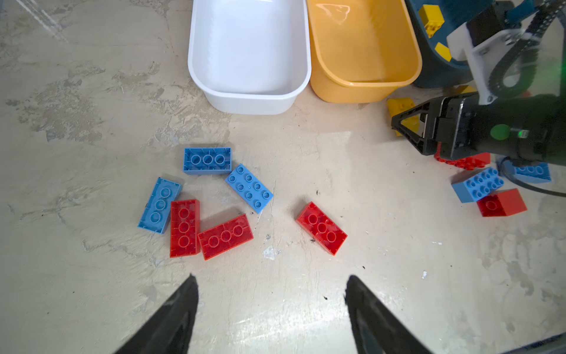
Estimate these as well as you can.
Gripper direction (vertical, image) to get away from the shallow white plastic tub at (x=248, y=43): down.
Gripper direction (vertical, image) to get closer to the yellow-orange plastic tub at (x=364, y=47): up.
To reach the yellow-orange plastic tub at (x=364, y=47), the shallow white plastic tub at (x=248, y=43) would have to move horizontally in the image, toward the right.
